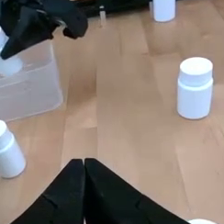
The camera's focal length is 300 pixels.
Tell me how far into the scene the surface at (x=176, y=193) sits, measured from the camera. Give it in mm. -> 325mm
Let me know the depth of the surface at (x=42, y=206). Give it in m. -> 0.067m
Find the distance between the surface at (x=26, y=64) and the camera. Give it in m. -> 0.561m
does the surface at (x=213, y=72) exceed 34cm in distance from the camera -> yes
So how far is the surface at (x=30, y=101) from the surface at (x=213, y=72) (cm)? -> 27.4cm
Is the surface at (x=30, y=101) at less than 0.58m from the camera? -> yes
